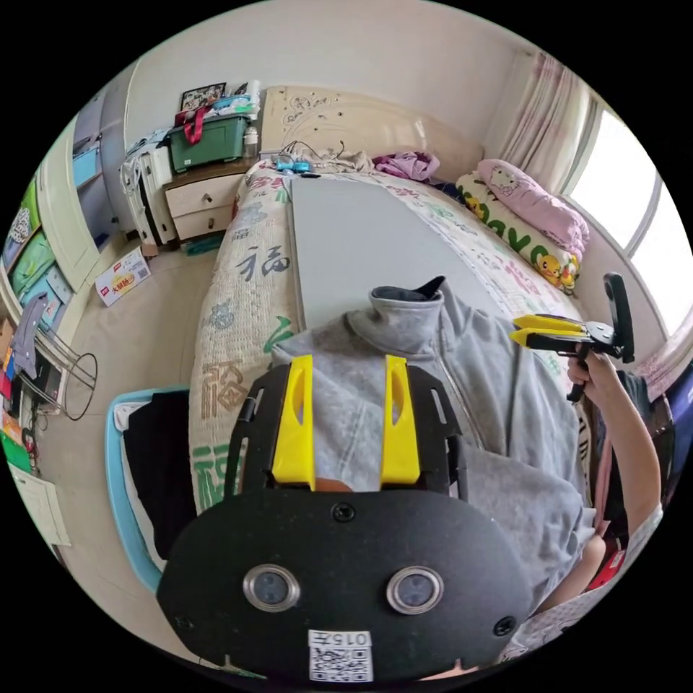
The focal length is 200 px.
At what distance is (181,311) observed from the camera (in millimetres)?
928

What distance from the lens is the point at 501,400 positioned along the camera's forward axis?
285 millimetres

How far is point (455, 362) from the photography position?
307mm

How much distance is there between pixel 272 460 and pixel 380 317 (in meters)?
0.21

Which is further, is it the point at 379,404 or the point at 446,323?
the point at 446,323

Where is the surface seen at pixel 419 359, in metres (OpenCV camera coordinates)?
(0.104, 0.011, 0.294)

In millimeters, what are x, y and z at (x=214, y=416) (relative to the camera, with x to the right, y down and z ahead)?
(-185, 87, 234)

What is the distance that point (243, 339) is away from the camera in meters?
0.30

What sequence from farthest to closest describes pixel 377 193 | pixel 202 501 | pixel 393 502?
pixel 377 193 → pixel 202 501 → pixel 393 502

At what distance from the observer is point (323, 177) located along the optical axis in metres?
0.84

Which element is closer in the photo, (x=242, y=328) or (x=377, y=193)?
(x=242, y=328)

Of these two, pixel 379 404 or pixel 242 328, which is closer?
pixel 379 404

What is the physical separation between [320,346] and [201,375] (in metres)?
0.20

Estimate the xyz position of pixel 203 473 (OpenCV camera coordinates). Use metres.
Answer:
(-0.188, 0.157, 0.192)

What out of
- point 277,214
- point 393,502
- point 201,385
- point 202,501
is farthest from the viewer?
point 277,214

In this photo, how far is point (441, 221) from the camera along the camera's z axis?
77.4cm

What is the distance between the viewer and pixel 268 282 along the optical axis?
1.228 ft

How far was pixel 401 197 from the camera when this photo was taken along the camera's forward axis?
0.87 m

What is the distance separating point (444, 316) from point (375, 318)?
13.7 centimetres

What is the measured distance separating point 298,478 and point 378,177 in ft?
5.28

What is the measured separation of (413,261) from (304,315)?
0.33m

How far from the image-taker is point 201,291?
40.17 inches

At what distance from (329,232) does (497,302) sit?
1.643 ft
